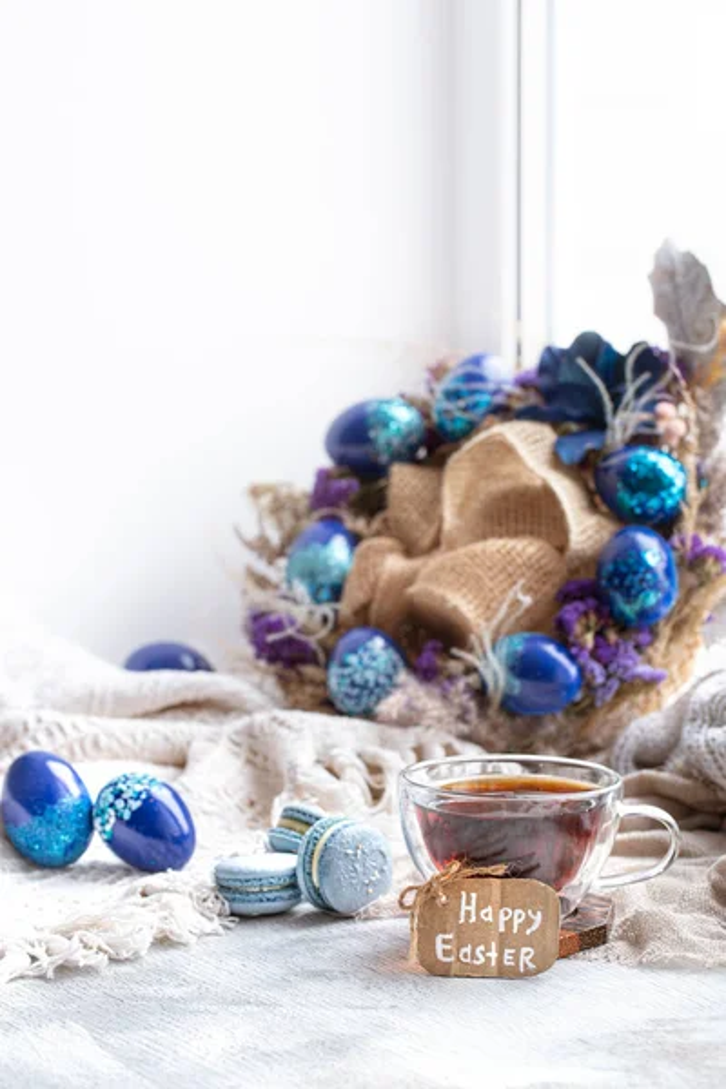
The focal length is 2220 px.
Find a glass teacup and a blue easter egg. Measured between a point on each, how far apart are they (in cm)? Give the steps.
Glass teacup: at (523, 821), depth ≈ 92.4 cm
Blue easter egg: at (146, 823), depth ≈ 106.5 cm
Offset in the image plane ≈ 17.2 cm
Depth offset = 106.5 − 92.4 = 14.1 cm
Total distance = √(offset in the image plane² + depth offset²) = √(17.2² + 14.1²) = 22.2 cm
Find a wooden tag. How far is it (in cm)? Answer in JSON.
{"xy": [485, 928], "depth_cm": 90.8}
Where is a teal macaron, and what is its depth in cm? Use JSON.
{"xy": [343, 864], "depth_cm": 97.9}
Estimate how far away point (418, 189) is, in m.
1.649
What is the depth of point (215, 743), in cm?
125.5
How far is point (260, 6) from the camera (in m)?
1.608
